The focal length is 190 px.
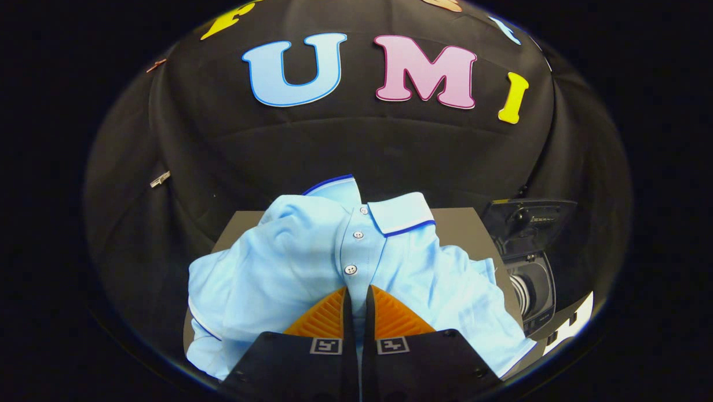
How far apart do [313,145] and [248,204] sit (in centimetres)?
43.8

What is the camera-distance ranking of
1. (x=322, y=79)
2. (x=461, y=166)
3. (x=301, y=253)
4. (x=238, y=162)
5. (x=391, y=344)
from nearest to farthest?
(x=391, y=344)
(x=301, y=253)
(x=322, y=79)
(x=238, y=162)
(x=461, y=166)

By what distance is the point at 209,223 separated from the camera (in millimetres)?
729

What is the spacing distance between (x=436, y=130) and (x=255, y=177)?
724 millimetres

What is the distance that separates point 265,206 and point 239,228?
1.889 feet

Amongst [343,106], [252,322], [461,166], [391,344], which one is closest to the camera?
[391,344]

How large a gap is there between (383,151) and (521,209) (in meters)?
0.511

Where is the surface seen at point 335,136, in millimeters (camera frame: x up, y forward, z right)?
(255, 612, -73)

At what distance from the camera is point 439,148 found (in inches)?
26.00

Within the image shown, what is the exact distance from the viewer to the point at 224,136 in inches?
20.88

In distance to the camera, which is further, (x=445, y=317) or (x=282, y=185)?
(x=282, y=185)

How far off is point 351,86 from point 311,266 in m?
0.591

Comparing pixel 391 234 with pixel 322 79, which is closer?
pixel 391 234

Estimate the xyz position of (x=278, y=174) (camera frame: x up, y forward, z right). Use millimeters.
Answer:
(118, 686, -302)

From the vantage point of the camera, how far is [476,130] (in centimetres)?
59.7

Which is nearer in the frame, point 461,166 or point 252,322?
point 252,322

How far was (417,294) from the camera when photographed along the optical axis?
132mm

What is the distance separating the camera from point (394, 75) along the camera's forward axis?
1.554 feet

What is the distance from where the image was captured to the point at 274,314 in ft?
0.393

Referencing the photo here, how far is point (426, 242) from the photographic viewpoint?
0.179 metres

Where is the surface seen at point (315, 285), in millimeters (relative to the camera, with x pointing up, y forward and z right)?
(-84, 149, -36)

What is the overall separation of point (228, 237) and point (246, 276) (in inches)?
5.12

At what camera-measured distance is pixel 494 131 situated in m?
0.592
